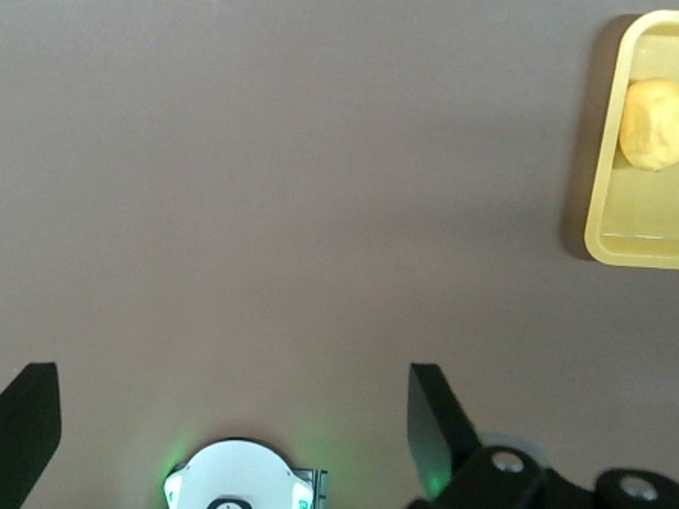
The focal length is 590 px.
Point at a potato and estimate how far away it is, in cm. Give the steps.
Position in the image: (655, 124)
Opposite edges: (649, 169), (664, 79)
Size in the image = √((664 − 649)² + (169 − 79)²) = 91 px
Physical size ≈ 8.9 cm
Distance = focal length × physical size / size in the image = 590 × 8.9 / 91 = 57.7 cm
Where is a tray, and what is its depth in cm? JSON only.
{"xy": [664, 246], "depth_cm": 63.5}
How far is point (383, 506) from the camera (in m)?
0.740
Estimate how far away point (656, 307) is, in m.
0.655
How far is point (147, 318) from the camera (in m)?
0.703
